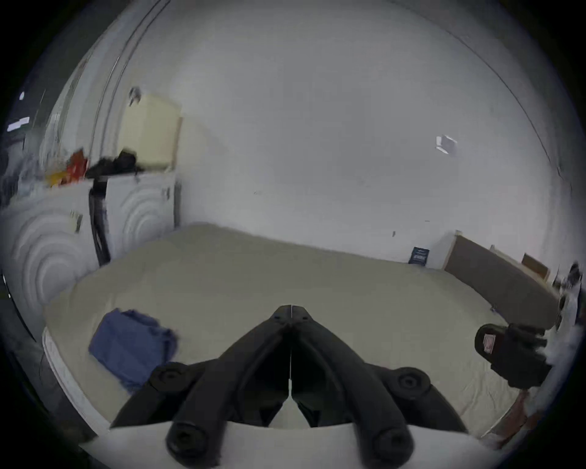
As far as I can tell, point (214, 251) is 31 inches from the camera.
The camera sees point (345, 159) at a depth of 39 inches.
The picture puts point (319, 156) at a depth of 39 inches.
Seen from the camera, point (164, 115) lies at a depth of 29 inches.
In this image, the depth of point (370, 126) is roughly 35 inches.
